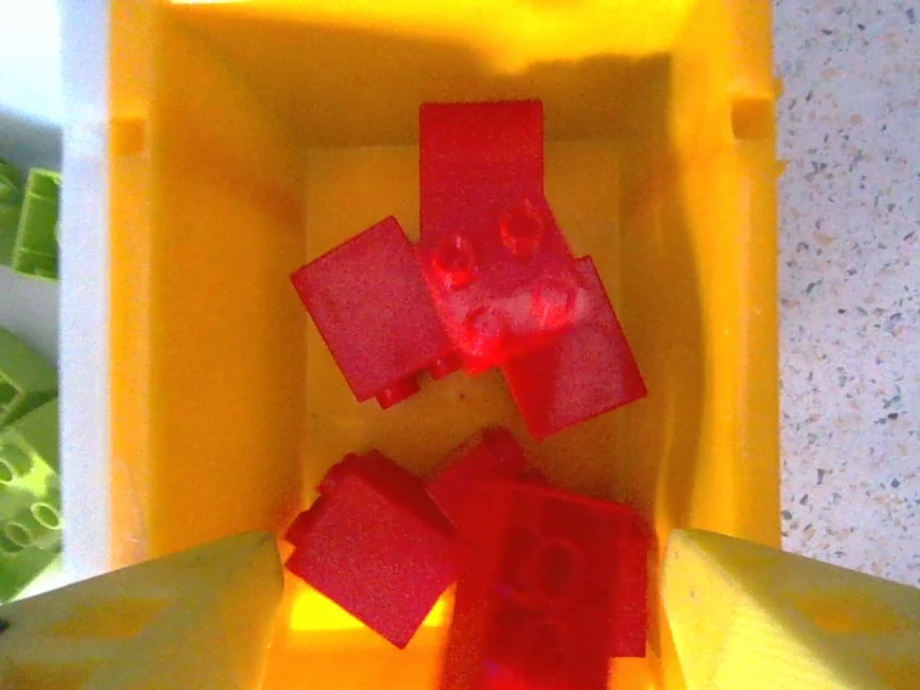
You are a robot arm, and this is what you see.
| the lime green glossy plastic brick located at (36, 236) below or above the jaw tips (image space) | above |
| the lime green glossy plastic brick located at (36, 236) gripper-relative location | 124 mm left, 31 mm up and 90 mm forward |
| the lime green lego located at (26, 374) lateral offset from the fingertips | 131 mm left |
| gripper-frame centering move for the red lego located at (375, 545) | 24 mm left and 36 mm down |
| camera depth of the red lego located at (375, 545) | 144 mm |
